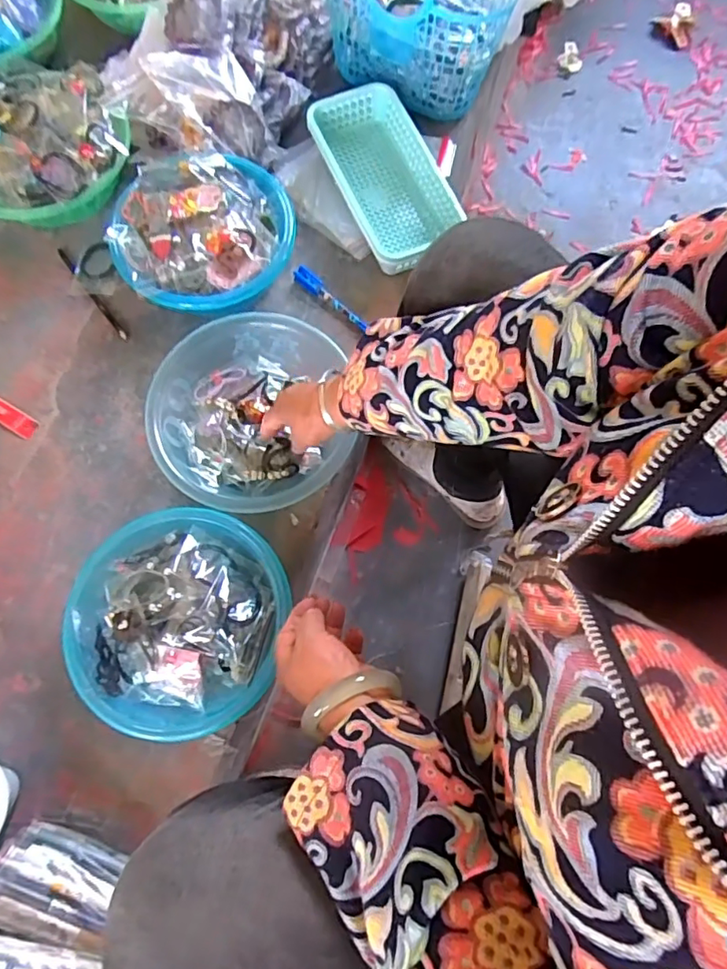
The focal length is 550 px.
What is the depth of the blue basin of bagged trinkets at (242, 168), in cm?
72.6
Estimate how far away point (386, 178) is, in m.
0.743
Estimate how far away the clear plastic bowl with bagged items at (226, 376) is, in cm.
65.8
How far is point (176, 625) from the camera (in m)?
0.552
